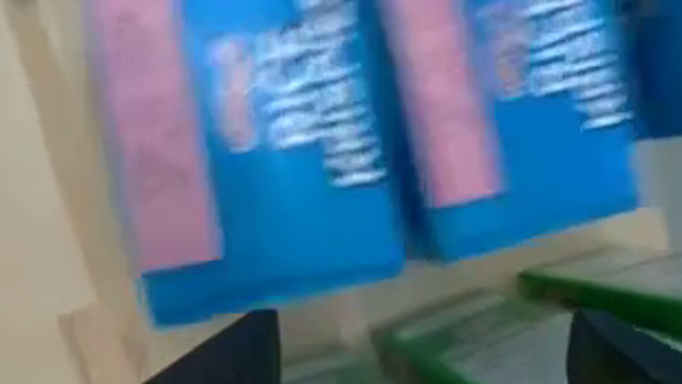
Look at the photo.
Q1. From where this photo was taken, how far away is the surface at (84, 349)?
A1. About 36.0 cm

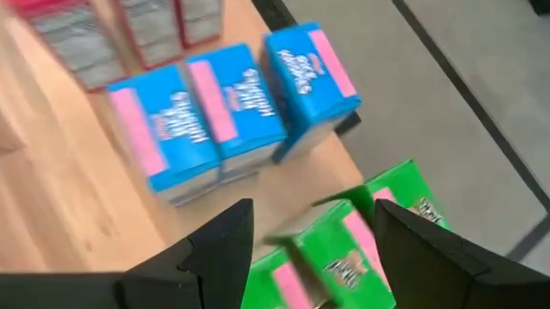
Q2. From where this photo was taken, how far away is the surface at (42, 90)?
A2. About 43.5 cm

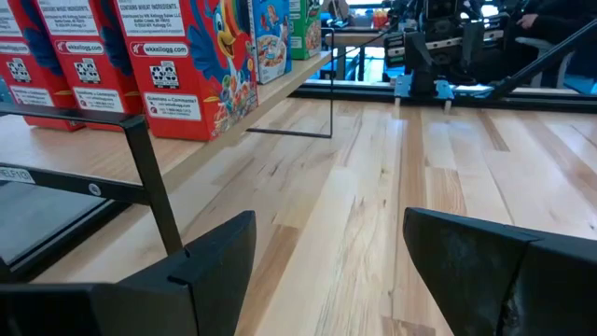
Q3. From where this photo was taken, how far away is the surface at (369, 272)?
A3. About 27.9 cm

